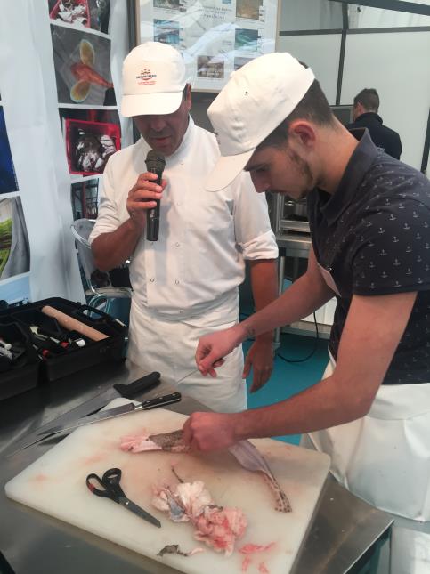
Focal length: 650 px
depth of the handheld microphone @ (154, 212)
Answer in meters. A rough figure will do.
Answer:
1.52 m
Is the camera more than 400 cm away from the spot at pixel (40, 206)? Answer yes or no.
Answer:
No
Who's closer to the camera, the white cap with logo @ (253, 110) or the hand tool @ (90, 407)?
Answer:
The white cap with logo
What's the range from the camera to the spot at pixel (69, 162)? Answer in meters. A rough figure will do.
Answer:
2.03 m
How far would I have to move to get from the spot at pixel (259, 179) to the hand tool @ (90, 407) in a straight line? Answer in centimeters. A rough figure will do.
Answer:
60 cm
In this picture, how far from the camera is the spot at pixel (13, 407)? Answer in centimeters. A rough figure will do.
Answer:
138 cm
